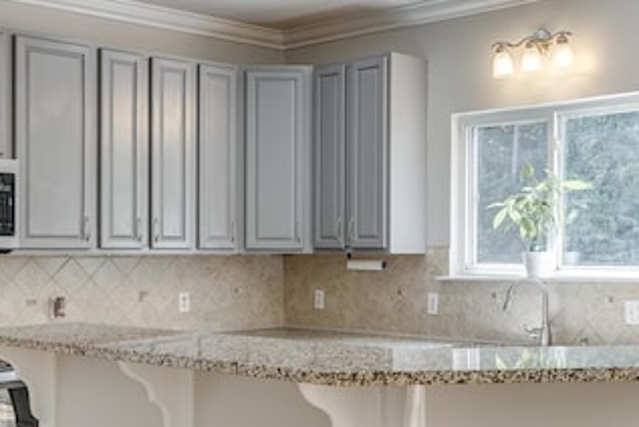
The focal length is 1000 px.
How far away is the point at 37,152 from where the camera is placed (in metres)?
4.68

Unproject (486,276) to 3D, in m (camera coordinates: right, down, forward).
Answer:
(0.84, 0.32, 4.94)

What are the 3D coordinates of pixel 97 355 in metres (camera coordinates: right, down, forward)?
(-0.55, 0.36, 2.54)

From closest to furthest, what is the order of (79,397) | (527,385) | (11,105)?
(527,385) < (79,397) < (11,105)

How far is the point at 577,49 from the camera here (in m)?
4.59

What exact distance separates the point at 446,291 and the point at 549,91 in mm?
1159

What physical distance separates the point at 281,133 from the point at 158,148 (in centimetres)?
70

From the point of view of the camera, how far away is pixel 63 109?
4.78 meters

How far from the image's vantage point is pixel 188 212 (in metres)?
5.25

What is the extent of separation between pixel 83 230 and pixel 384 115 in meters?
1.59

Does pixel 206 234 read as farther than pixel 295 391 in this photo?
Yes

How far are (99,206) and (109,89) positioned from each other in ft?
1.88

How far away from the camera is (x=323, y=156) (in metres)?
5.39

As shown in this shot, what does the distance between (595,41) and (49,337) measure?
9.39 ft

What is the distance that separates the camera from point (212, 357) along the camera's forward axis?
2.19 m

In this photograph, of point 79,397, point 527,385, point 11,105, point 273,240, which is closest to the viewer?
point 527,385

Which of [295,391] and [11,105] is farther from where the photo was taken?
[11,105]

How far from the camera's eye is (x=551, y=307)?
15.2 ft

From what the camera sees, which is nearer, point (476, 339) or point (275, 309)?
point (476, 339)

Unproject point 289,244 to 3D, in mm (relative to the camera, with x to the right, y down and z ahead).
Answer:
(-162, 172, 5445)

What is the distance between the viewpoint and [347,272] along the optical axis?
224 inches

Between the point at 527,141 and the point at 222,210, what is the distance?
65.3 inches

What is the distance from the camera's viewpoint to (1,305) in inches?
191
